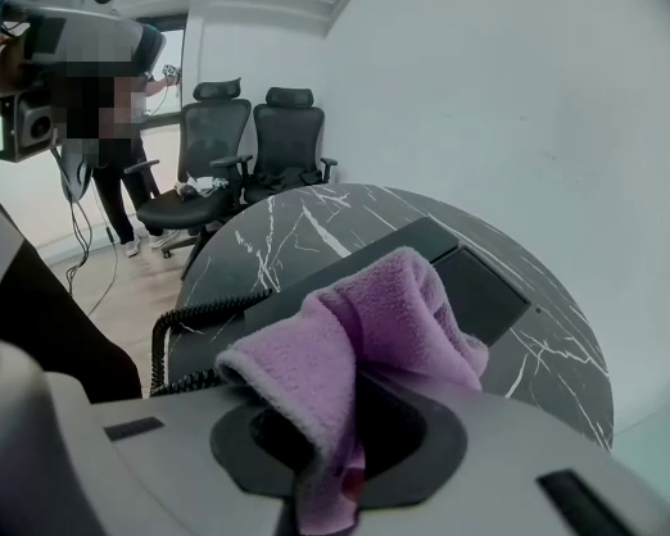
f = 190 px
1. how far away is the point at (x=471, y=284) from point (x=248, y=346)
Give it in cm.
14.6
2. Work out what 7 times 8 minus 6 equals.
7 times 8 minus 6 equals 50.
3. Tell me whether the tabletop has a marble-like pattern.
Yes, the dark tabletop has white marble-like veins.
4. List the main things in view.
In view are a purple cloth, a round dark table, a flat black object with a coiled black cord, two black office chairs, a person in dark trousers, and parts of grey robotic equipment.
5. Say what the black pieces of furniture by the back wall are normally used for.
Sitting on
